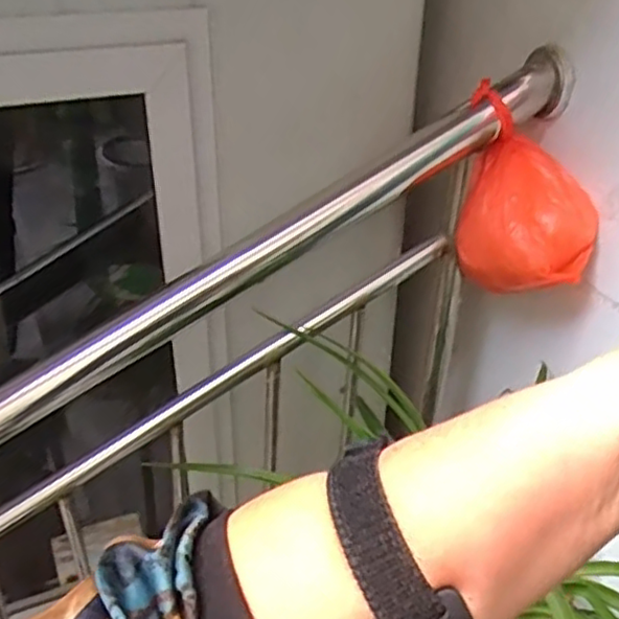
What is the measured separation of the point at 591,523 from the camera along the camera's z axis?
0.749ft

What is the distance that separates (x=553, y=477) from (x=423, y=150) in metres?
0.67

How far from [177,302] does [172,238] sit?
0.531 ft

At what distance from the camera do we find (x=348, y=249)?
1.01 m

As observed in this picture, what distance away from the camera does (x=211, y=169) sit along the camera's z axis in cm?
90.5

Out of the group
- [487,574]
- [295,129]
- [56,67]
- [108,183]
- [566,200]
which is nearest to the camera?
[487,574]

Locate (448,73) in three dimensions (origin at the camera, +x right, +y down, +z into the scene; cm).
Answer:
(20.4, -34.7, 102.3)

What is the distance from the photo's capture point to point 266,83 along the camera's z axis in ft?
2.91

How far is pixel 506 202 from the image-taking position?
834mm

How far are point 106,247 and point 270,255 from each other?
0.961ft

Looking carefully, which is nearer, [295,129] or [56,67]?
[56,67]

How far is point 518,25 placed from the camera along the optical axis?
1.00 meters

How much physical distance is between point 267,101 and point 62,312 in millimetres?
706

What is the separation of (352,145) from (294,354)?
0.30 m

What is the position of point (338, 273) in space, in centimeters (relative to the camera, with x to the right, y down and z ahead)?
(4.3, -5.4, 103.0)

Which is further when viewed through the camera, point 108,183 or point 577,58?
point 108,183

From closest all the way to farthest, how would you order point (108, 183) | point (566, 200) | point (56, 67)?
point (56, 67), point (566, 200), point (108, 183)

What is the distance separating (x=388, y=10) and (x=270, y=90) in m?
0.19

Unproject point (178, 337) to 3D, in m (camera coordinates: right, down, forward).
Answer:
(-0.174, 0.037, 0.923)

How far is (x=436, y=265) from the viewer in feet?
3.09

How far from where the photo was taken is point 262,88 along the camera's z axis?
887 millimetres

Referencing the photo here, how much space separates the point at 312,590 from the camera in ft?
0.73

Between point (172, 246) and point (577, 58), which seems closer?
point (577, 58)
